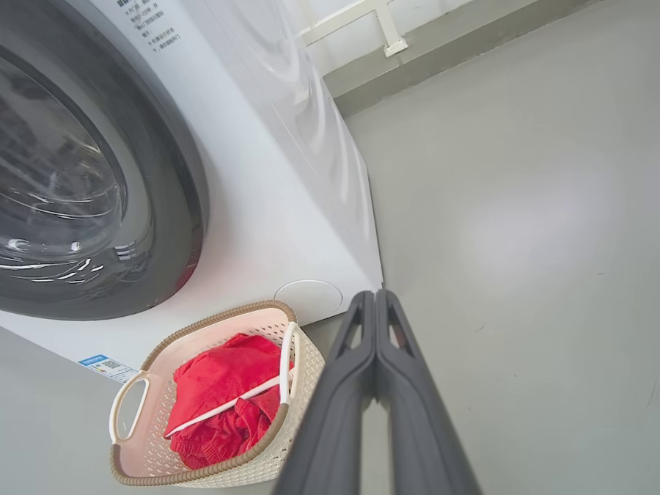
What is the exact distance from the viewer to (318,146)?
55.0 cm

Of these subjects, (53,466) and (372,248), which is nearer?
(372,248)

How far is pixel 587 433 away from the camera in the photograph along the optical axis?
351 mm

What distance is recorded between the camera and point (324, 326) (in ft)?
2.078

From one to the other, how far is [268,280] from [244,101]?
0.278 metres

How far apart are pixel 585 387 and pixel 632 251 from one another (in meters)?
0.209

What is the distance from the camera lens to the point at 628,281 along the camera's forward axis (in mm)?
428

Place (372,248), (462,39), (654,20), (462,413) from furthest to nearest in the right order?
1. (462,39)
2. (654,20)
3. (372,248)
4. (462,413)

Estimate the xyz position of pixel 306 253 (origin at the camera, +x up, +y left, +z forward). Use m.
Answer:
(-0.009, 0.033, 0.525)

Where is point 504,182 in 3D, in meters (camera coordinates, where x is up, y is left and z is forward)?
(0.124, -0.332, 0.656)

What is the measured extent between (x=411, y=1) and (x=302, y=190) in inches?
42.39

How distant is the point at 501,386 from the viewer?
16.81 inches

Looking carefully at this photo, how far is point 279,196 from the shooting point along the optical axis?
0.454 metres

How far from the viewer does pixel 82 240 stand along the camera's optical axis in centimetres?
50.3

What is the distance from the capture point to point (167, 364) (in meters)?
0.618

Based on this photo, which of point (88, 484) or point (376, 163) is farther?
point (376, 163)

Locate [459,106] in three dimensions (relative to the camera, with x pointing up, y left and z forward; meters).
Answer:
(0.366, -0.336, 0.901)

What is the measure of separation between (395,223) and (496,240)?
8.53 inches

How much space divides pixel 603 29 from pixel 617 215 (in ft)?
2.125

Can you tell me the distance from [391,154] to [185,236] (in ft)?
2.010

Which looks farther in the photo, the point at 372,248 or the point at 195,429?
the point at 372,248

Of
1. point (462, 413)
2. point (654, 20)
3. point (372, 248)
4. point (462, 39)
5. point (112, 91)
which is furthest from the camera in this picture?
point (462, 39)

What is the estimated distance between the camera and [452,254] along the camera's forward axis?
0.606m
